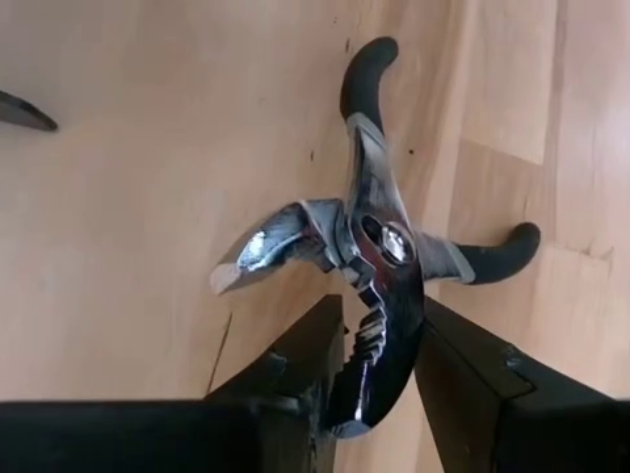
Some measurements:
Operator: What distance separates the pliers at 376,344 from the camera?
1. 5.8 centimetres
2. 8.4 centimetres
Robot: 2
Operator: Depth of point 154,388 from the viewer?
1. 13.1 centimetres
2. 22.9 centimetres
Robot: 1
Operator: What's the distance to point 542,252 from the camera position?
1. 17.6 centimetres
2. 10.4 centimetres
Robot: 1
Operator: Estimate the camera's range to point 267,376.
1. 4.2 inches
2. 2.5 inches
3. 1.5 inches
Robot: 2
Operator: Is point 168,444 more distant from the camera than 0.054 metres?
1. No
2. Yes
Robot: 1
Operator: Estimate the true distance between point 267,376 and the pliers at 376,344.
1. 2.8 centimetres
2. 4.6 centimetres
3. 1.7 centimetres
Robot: 1
